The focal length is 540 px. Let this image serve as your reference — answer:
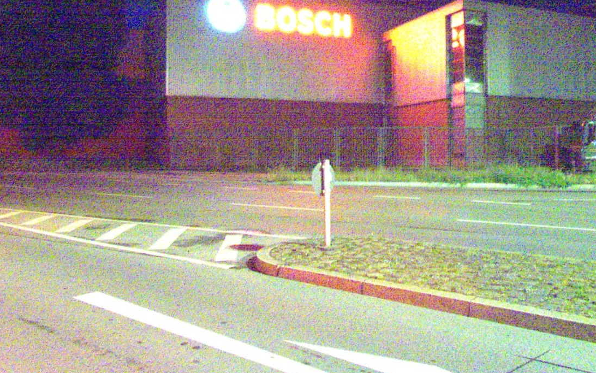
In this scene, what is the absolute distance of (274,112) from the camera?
3648 cm

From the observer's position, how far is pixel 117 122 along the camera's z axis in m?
48.5

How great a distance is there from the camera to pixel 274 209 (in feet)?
41.5

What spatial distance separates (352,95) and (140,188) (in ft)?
71.0

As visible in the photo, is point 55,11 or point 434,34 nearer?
point 434,34

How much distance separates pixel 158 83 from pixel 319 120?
435 inches

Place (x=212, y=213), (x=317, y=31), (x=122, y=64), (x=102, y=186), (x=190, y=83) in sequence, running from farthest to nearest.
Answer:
(x=122, y=64)
(x=317, y=31)
(x=190, y=83)
(x=102, y=186)
(x=212, y=213)

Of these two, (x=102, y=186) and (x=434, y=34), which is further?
(x=434, y=34)

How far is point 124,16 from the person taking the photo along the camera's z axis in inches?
1618

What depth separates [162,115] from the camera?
36.4 m

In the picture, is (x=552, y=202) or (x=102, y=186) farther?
(x=102, y=186)

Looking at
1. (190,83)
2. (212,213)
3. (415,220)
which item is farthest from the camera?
(190,83)

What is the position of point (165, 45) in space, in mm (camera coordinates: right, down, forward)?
(-8089, -8473, 34042)

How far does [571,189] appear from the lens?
1721 centimetres

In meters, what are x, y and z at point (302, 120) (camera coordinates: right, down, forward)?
(0.32, -4.36, 37.18)

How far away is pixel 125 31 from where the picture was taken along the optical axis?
158 feet

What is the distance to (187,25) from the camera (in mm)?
34249

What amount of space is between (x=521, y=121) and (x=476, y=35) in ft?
27.7

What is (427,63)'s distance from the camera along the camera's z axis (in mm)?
33007

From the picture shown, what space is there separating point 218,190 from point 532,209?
10.4m

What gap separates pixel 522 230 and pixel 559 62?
27650 millimetres

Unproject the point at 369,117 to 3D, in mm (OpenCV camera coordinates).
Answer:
(5193, -4829, 38910)

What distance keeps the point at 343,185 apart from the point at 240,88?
1790 cm
